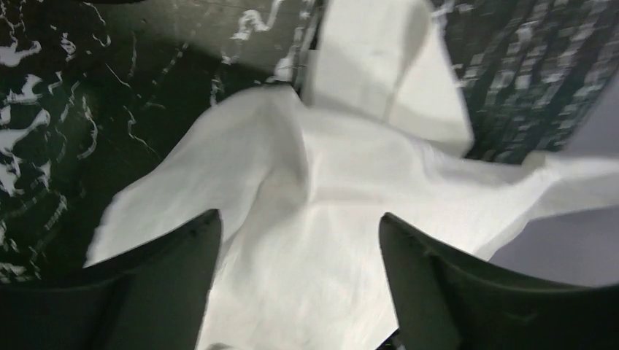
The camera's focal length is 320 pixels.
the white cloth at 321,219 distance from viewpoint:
29.5 centimeters
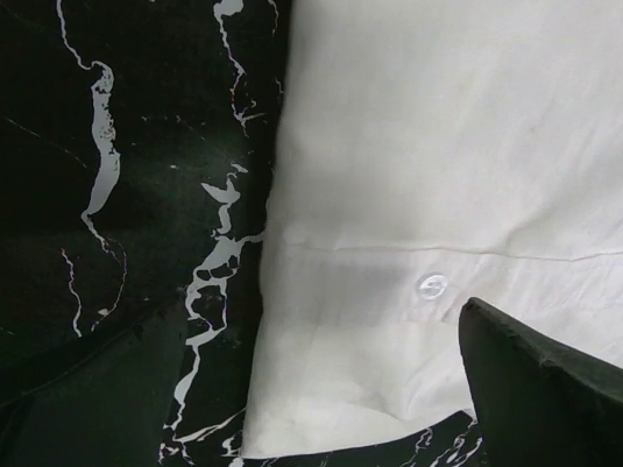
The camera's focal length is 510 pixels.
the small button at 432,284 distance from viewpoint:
19.6 centimeters
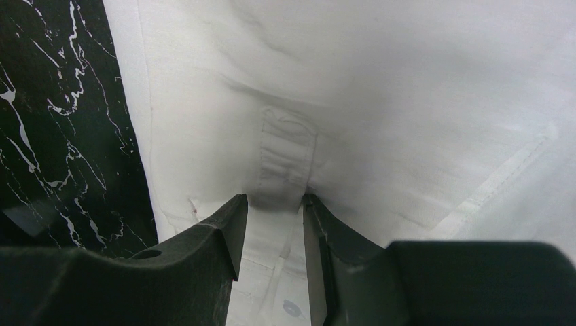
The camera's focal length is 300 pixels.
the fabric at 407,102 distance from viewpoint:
11.4 centimeters
